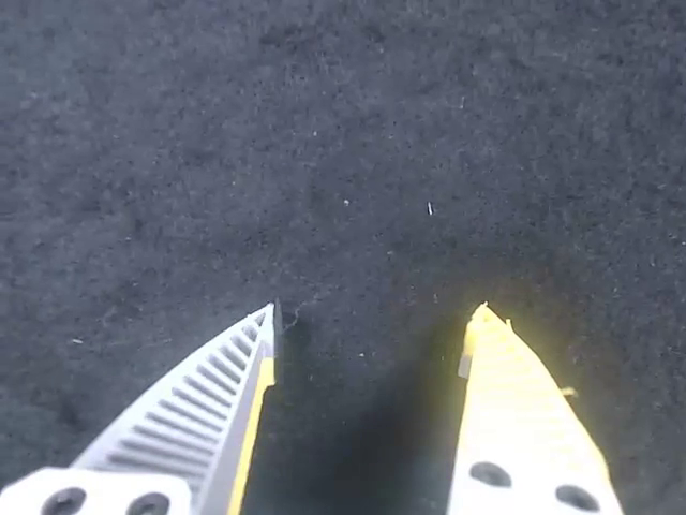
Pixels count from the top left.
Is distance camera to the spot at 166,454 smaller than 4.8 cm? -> No.
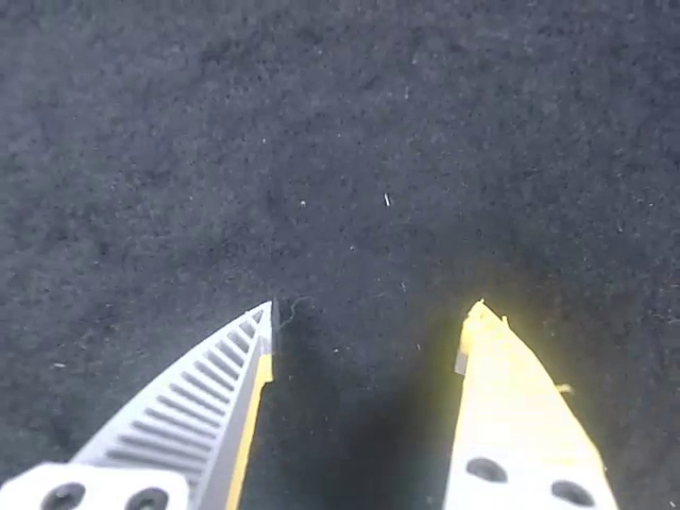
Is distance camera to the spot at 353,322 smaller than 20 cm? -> Yes.
